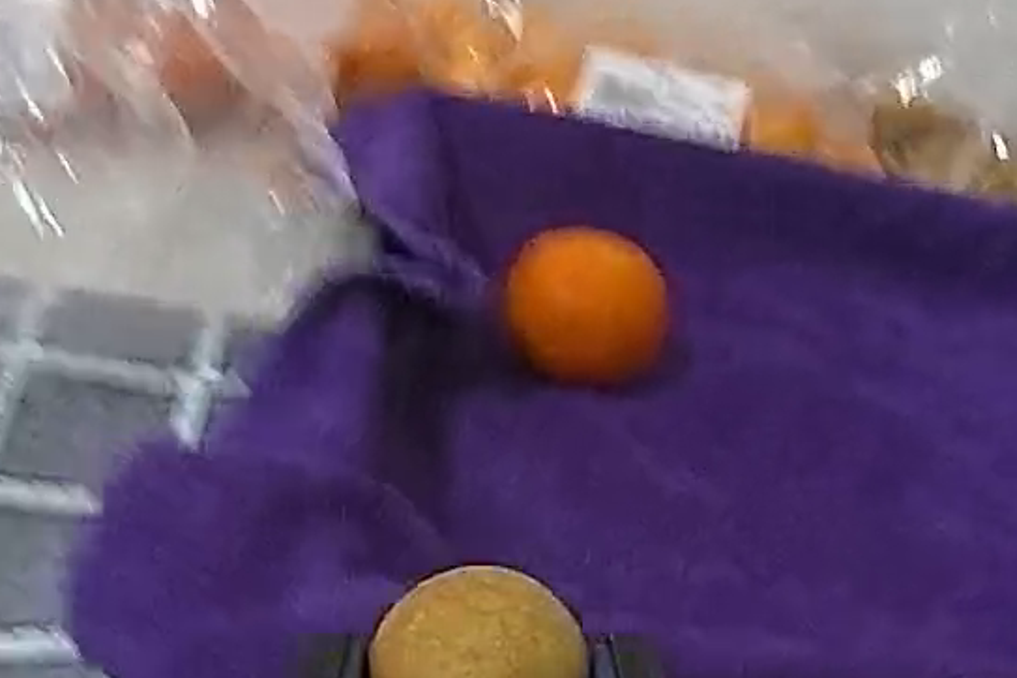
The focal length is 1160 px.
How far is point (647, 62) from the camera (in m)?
0.389
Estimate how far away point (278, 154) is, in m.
0.297
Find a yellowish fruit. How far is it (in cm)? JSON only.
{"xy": [476, 660], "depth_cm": 11.2}
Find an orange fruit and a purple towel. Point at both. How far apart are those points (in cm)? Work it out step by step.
Orange fruit: pixel (581, 296), depth ≈ 26.5 cm
Purple towel: pixel (924, 532), depth ≈ 25.3 cm
Gap across the image ≈ 9.7 cm
Depth gap = 26.5 - 25.3 = 1.2 cm
Distance = sqrt(gap across the image^2 + depth gap^2) = sqrt(9.7^2 + 1.2^2) = 9.8 cm
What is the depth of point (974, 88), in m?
0.414
